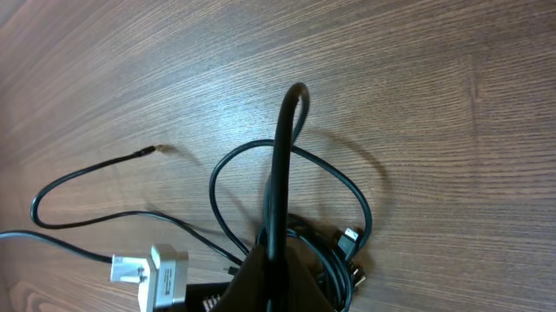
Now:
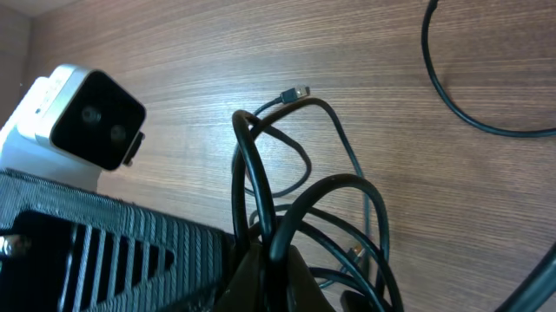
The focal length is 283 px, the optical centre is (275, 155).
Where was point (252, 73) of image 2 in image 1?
[126, 82]
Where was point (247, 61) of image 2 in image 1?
[118, 71]
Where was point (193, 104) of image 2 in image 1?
[94, 127]
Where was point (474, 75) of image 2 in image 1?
[298, 27]
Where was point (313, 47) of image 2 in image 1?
[163, 40]
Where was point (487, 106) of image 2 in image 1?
[316, 56]
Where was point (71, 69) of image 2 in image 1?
moved
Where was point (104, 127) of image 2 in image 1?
moved
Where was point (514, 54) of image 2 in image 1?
out of view
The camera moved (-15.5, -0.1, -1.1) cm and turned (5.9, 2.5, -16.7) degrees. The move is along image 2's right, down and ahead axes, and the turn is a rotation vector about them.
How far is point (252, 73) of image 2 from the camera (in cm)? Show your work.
Same point in image 1: (126, 82)
Lens distortion: small
Without the rotation = (126, 82) rotated by (-5.9, -2.5, 16.7) degrees = (138, 70)
Shift in x = 138 - 252 = -114 px
Pixels from centre = 138 - 275 = -137 px
Depth = (focal length * move right - pixels from centre * move ahead) / shift = (283 * (-15.5) - (-137) * (-1.1)) / (-114) = (-4386.5 - 150.7) / (-114) = -4537.2 / (-114) = 39.8 cm
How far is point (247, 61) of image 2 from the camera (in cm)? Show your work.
Same point in image 1: (118, 71)
Lens distortion: small
Without the rotation = (118, 71) rotated by (-5.9, -2.5, 16.7) degrees = (134, 57)
Shift in x = 134 - 247 = -113 px
Pixels from centre = 134 - 275 = -141 px
Depth = (focal length * move right - pixels from centre * move ahead) / shift = (283 * (-15.5) - (-141) * (-1.1)) / (-113) = (-4386.5 - 155.1) / (-113) = -4541.6 / (-113) = 40.2 cm
